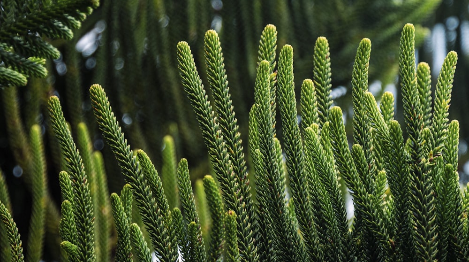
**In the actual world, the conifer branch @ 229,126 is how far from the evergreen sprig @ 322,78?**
approximately 3.6 inches

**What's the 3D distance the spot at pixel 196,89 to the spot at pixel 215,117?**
approximately 1.1 inches

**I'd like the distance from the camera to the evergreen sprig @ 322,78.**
approximately 23.8 inches

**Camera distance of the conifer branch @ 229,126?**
approximately 22.2 inches

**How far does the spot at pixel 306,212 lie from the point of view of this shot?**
approximately 22.1 inches

